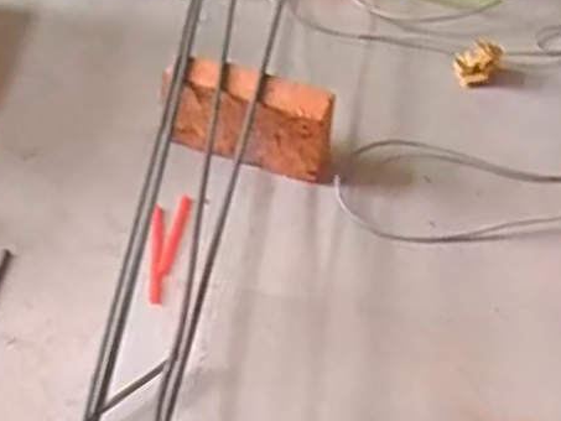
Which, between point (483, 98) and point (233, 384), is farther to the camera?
point (483, 98)

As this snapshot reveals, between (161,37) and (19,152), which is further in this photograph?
(161,37)

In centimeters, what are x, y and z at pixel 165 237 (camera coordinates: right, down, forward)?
(-11.9, 2.7, 87.9)

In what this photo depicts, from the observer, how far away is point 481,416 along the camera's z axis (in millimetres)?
777

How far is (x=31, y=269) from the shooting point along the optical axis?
0.86m

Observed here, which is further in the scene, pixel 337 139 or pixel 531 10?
pixel 531 10

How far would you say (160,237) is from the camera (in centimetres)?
88.2

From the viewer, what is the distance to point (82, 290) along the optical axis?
0.84 m

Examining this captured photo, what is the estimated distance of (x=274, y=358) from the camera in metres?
0.80

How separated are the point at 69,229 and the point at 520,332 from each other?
46.7 cm

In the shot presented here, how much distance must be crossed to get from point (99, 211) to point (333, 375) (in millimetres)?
308

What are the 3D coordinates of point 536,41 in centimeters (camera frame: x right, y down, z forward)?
(32.9, -21.7, 111.3)

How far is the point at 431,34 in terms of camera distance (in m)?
1.12

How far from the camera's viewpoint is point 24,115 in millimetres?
1007

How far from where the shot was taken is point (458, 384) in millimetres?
798

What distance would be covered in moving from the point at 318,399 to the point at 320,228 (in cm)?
19.7

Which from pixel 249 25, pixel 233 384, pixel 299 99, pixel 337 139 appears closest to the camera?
pixel 233 384

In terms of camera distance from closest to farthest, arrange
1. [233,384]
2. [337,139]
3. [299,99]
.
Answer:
[233,384] → [299,99] → [337,139]

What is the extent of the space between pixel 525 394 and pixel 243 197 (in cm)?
34.7

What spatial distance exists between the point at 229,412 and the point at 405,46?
550 millimetres

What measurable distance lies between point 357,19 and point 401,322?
0.48 metres

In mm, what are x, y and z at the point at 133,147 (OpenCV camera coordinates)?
(-167, -71, 967)

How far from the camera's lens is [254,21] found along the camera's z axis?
1149 mm
